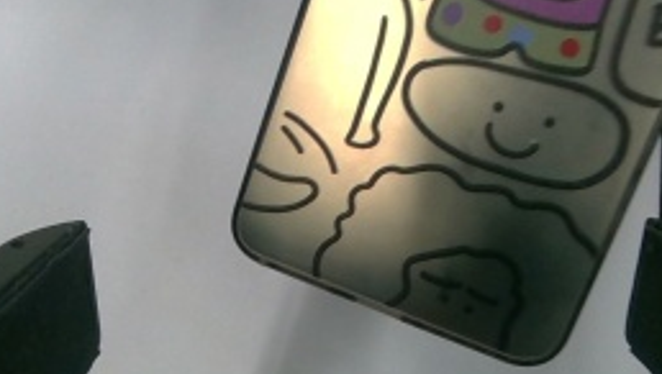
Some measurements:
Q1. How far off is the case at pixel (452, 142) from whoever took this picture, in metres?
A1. 0.12 m, roughly.

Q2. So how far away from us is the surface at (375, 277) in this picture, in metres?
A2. It's about 0.13 m away.

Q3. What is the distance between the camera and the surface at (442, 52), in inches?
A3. About 5 in from the camera.

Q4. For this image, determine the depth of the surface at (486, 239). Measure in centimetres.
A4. Roughly 12 cm from the viewpoint.

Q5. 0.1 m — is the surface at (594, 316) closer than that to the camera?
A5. no

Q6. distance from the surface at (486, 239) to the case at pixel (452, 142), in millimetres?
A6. Estimated: 22 mm.

